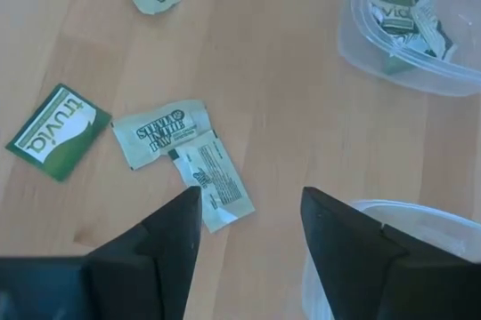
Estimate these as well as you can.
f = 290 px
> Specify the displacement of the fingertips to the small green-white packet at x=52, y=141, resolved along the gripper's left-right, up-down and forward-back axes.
118 mm to the left, then 3 mm up, then 76 mm forward
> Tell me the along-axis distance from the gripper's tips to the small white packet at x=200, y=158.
86 mm
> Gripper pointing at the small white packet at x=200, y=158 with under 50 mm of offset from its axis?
yes
